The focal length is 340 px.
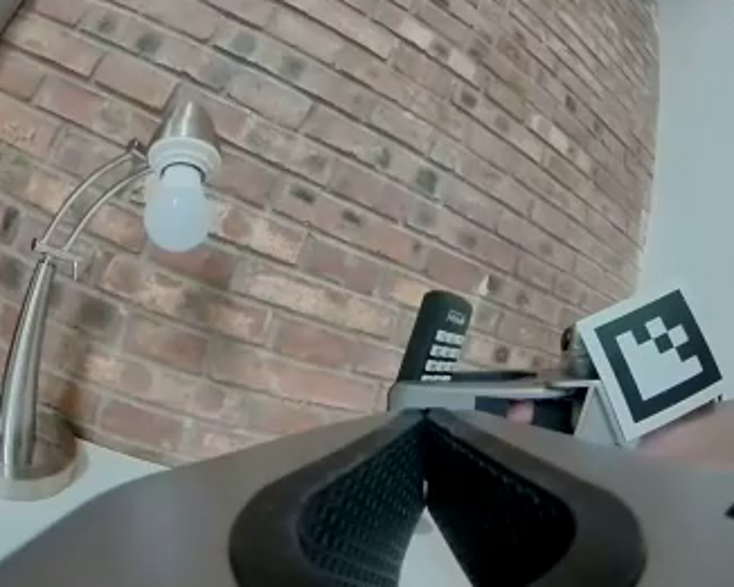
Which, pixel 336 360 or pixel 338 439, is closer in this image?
pixel 338 439

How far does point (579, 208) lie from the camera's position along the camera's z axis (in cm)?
64.2

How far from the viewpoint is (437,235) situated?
20.83 inches

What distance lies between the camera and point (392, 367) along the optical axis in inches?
20.82

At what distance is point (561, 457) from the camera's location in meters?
0.068

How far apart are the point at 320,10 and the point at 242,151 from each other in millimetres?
260

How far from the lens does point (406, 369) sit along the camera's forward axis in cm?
22.4

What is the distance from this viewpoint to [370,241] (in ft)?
1.619

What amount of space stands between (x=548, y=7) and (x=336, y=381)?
93.0 centimetres

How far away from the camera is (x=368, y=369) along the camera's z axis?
51.5 centimetres

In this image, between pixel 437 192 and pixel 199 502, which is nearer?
pixel 199 502

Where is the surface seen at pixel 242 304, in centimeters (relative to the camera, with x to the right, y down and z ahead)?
(-16.4, 1.6, 44.7)

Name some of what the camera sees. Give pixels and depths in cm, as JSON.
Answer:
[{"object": "remote", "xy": [440, 336], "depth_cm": 22.6}]

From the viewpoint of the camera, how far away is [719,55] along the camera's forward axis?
56.8cm

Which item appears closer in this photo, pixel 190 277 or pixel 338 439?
pixel 338 439

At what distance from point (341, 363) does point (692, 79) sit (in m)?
1.331

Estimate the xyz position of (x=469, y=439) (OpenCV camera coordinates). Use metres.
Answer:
(0.026, 0.039, 0.084)

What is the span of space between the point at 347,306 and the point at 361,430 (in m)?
0.401
